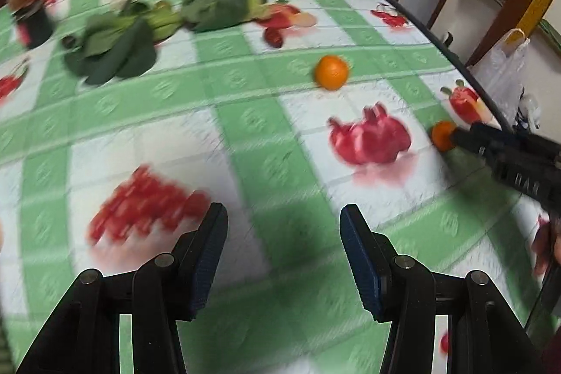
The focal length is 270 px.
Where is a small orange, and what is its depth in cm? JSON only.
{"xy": [330, 70], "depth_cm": 23.8}
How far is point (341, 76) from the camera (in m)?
0.241
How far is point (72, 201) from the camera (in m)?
0.155
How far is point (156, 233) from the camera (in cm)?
15.9
